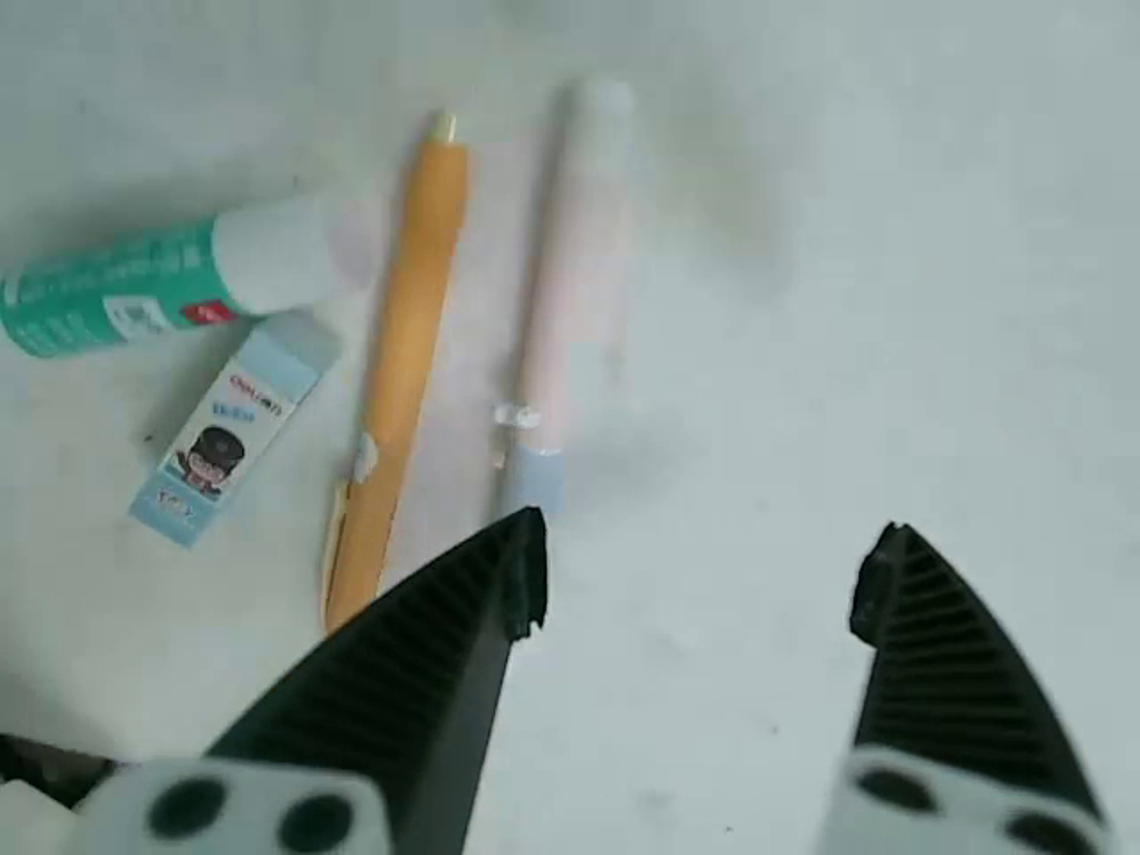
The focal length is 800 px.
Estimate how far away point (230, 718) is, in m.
0.225
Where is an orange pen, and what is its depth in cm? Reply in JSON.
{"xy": [401, 341], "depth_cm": 16.3}
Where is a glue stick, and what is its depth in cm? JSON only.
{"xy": [162, 287], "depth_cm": 14.8}
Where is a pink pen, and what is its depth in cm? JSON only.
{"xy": [570, 287], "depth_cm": 16.2}
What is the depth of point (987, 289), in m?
0.159
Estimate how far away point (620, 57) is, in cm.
14.3
